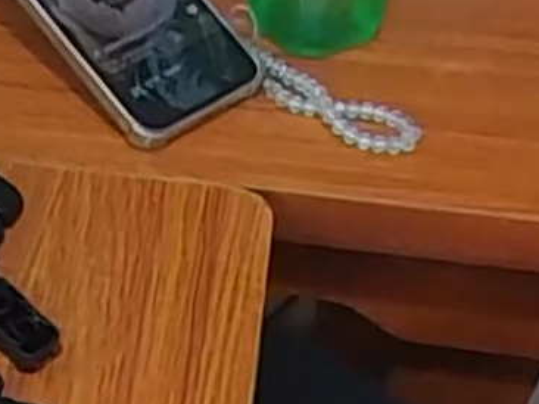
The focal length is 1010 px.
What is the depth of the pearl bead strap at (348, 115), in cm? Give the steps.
Edge pixels: (257, 60), (421, 136)
Physical size: about 8.6 cm
Size in pixels = sqrt((421 - 257)^2 + (136 - 60)^2) = 181 px
Distance = focal length * physical size / size in pixels = 1010 * 8.6 / 181 = 48.0 cm
